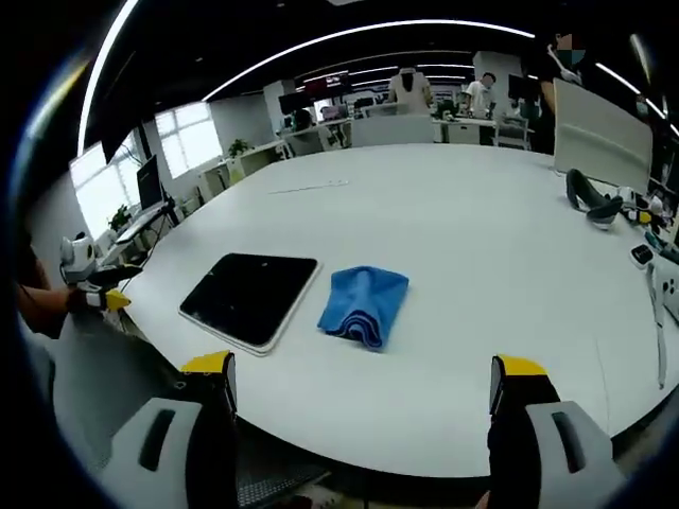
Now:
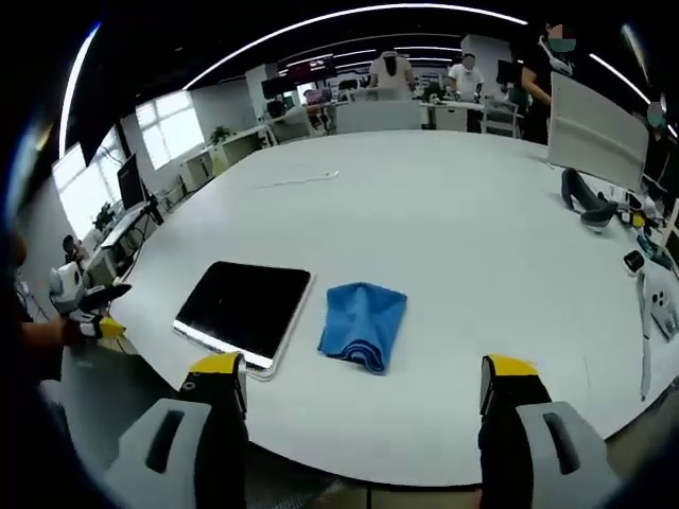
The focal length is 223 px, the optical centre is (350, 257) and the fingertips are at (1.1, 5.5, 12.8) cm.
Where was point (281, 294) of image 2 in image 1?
[287, 280]
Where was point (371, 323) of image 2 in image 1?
[372, 302]
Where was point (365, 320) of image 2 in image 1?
[366, 299]
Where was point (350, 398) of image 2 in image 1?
[346, 375]
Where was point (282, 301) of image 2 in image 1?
[287, 287]
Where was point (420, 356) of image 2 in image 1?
[422, 338]
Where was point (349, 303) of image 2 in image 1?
[351, 284]
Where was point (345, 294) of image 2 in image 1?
[348, 276]
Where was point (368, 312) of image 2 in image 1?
[369, 292]
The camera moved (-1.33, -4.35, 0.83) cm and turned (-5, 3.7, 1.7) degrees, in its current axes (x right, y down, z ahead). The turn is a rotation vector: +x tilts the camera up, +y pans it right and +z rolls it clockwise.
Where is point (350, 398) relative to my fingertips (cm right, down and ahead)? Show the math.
Match in image 1: (346, 375)
Lens distortion: too large to triangulate
Estimated depth ≈ 19.0 cm
Right of the camera ≈ 0.0 cm
Down from the camera ≈ 14.0 cm
Offset = (right, down, depth) − fingertips = (0.0, 14.0, 19.0) − (1.1, 5.5, 12.8) = (-1.1, 8.5, 6.2) cm
Is that point where the fingertips would close? no
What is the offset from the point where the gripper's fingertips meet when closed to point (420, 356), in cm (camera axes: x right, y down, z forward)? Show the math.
Match in image 1: (422, 338)
Lens distortion: too large to triangulate
Estimated depth ≈ 21.1 cm
Right of the camera ≈ 7.4 cm
Down from the camera ≈ 10.5 cm
Offset = (right, down, depth) − fingertips = (7.4, 10.5, 21.1) − (1.1, 5.5, 12.8) = (6.3, 5.0, 8.3) cm
Is that point where the fingertips would close? no
